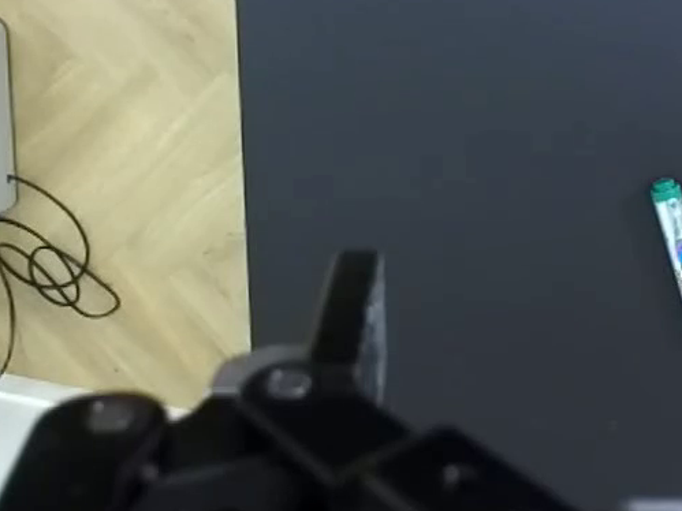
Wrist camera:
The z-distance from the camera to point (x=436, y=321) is 743 mm.
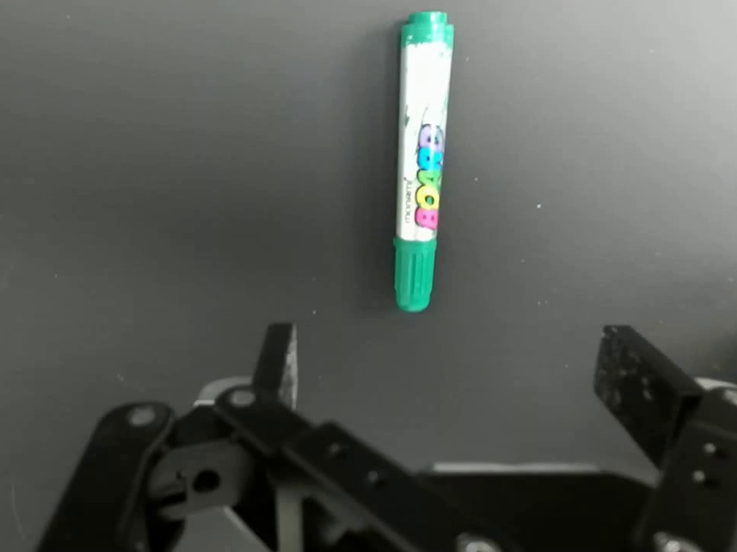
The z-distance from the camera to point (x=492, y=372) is 277 mm.
